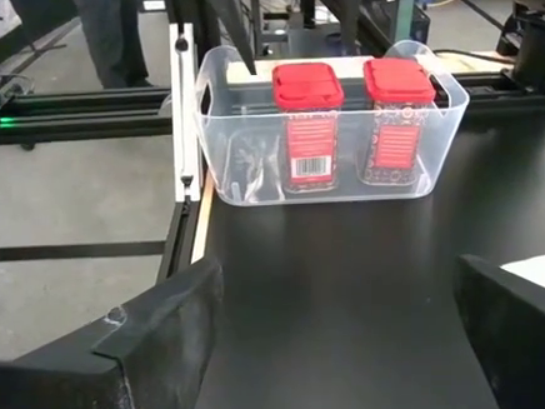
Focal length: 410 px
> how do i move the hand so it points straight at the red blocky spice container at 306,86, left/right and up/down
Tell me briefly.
Translate 12 mm to the left and 33 mm up.
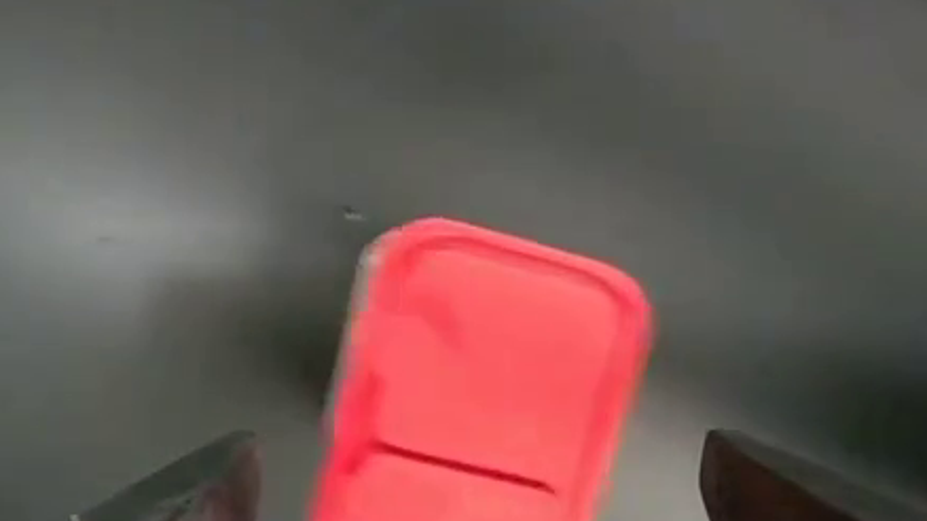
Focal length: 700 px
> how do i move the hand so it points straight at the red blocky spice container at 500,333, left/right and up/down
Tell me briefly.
Translate 1 mm to the right and 18 mm up.
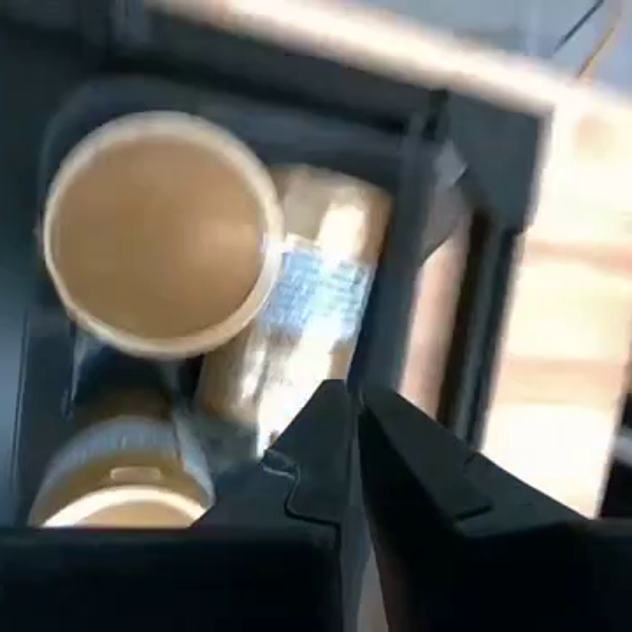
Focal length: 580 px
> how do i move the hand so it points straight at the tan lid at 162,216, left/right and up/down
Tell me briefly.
Translate 48 mm to the left and 27 mm up.
